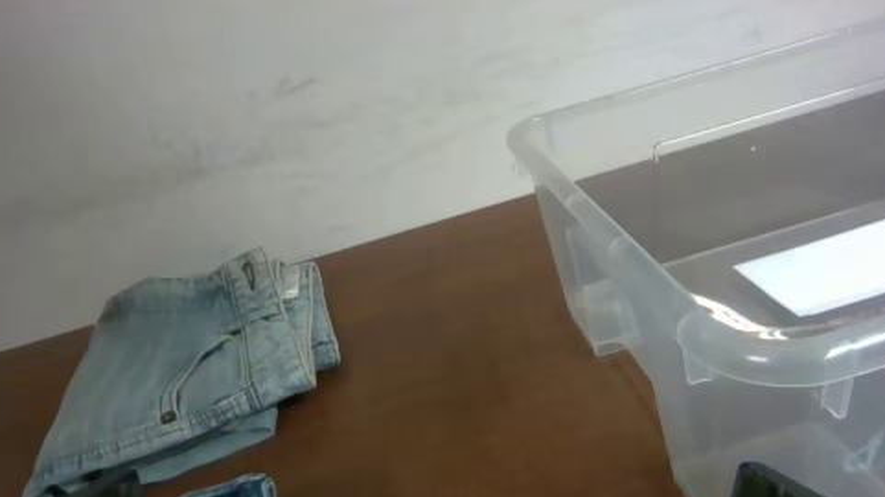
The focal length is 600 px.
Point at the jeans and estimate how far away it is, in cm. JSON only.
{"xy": [214, 343], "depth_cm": 47.1}
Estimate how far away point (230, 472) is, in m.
0.374
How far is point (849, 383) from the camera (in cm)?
16.6
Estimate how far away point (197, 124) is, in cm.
56.2
